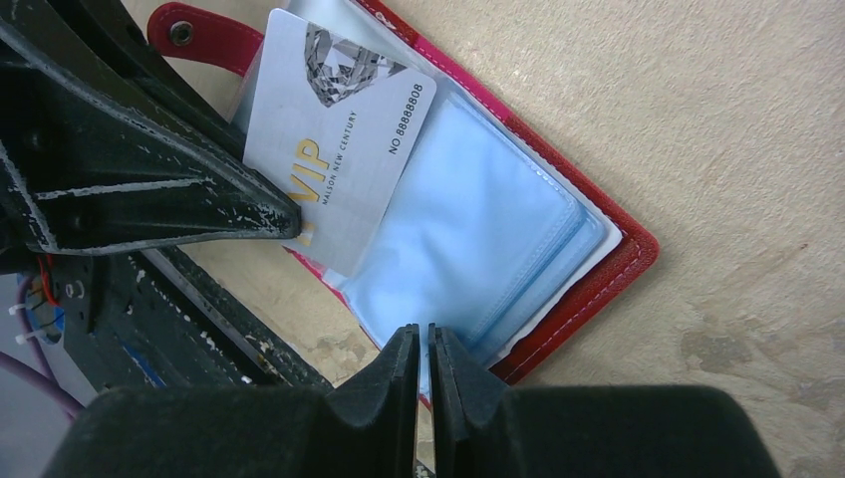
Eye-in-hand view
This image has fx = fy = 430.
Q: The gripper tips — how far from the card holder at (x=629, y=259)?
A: 6.8cm.
